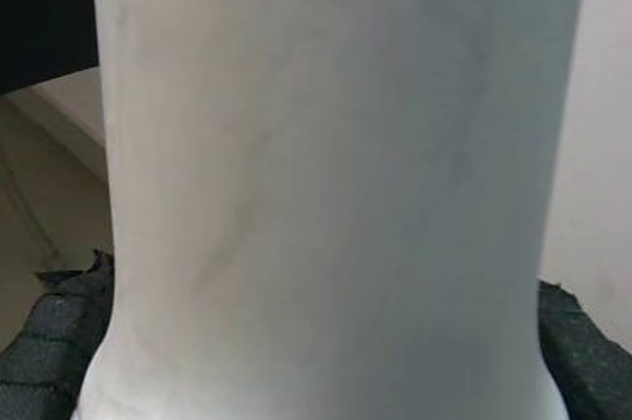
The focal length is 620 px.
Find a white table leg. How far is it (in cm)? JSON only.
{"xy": [332, 204], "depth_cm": 5.6}
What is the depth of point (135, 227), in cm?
6.1
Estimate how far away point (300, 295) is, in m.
0.057
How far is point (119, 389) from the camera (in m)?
0.061
